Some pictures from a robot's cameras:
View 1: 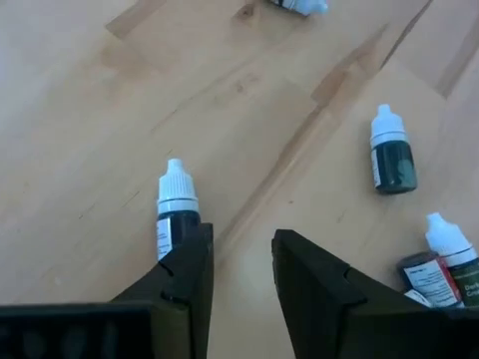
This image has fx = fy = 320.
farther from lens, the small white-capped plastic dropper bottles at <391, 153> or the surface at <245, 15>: The surface at <245, 15>.
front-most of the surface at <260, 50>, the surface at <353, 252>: The surface at <353, 252>.
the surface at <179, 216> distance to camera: 13.2 centimeters.
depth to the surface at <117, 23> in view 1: 17.2 centimeters.
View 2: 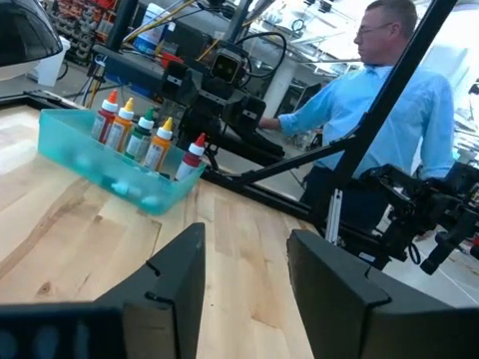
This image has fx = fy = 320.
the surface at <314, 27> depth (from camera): 383.9 centimeters.
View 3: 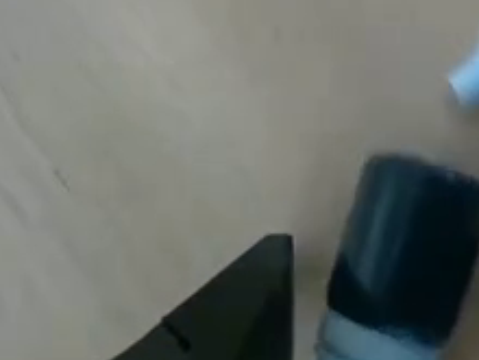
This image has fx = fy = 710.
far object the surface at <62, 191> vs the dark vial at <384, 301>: The surface at <62, 191>.
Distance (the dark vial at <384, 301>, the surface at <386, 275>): 0.3 centimeters.
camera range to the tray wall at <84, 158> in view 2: 41.5 centimeters.
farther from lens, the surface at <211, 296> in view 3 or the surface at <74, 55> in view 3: The surface at <74, 55> in view 3.
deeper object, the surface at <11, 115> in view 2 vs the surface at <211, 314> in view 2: The surface at <11, 115> in view 2.
